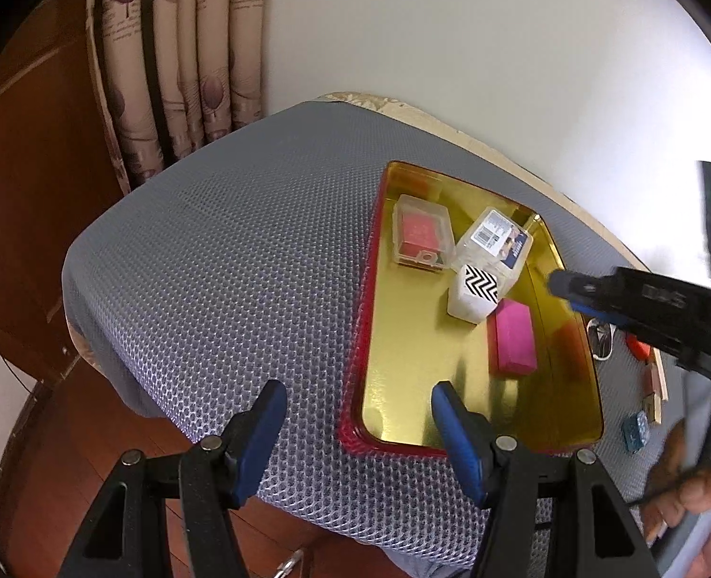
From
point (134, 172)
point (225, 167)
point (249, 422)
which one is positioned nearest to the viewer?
point (249, 422)

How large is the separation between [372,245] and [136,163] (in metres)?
0.588

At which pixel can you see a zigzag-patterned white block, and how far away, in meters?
(476, 292), 0.200 meters

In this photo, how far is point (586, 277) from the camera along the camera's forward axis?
148 millimetres

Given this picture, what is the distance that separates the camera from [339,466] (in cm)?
15.0

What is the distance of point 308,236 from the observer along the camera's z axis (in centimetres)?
24.7

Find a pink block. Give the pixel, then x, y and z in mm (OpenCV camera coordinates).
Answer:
(512,336), at (122, 36, 201)

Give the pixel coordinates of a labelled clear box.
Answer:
(496, 236)

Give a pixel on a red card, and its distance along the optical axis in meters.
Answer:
(421,236), 0.239 meters

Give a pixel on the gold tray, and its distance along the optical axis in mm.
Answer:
(415,342), 206 mm

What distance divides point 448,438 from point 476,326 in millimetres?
150

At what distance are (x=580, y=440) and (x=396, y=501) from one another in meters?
0.139

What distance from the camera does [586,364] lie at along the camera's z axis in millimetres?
167

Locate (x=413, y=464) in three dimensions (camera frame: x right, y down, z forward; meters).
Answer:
(0.037, 0.110, 0.157)

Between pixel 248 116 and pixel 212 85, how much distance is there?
0.485ft

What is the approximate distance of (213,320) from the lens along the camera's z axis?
188 mm

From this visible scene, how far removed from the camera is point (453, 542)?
12.5 centimetres

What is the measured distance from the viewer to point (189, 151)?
0.557 metres

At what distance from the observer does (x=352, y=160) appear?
336 millimetres

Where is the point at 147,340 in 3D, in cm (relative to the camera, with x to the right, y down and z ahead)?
(-14.8, 3.4, 16.7)

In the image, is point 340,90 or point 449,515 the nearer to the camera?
point 449,515
